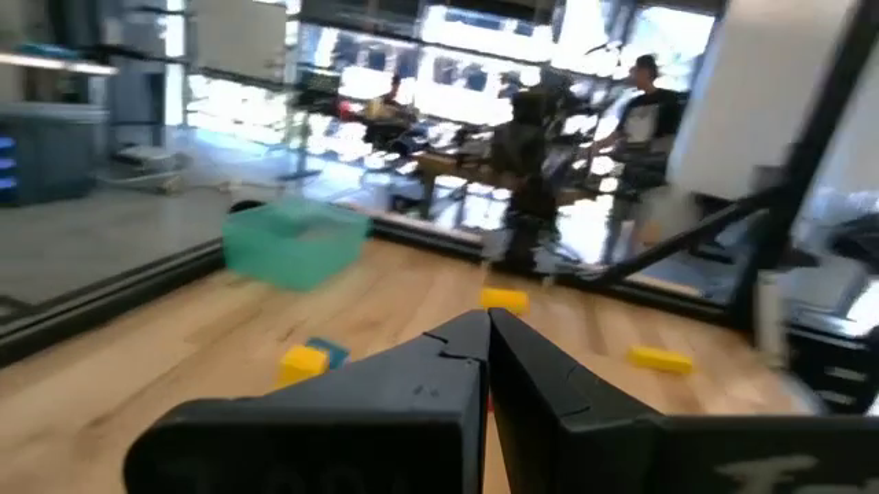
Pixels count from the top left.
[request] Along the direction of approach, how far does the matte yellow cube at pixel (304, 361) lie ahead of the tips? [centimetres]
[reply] 21.3
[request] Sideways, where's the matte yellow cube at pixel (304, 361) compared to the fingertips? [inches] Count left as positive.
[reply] +4.9
